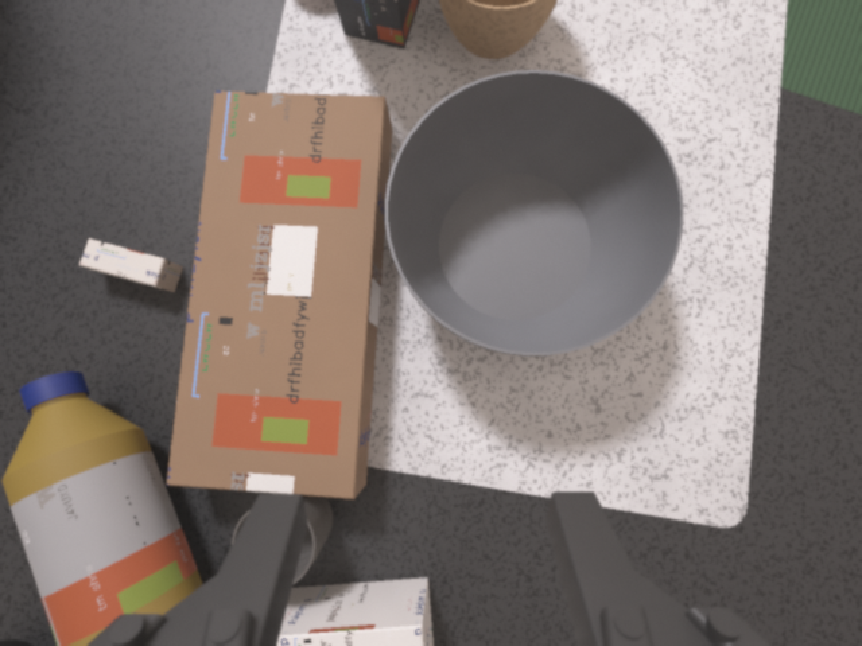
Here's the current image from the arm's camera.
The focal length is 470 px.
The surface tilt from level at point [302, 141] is 0°.
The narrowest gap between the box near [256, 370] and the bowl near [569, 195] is 1.4 cm.
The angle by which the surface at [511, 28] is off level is 85°.
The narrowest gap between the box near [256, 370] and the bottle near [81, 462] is 1.0 cm.
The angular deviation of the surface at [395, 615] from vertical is 0°.
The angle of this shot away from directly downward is 7°.
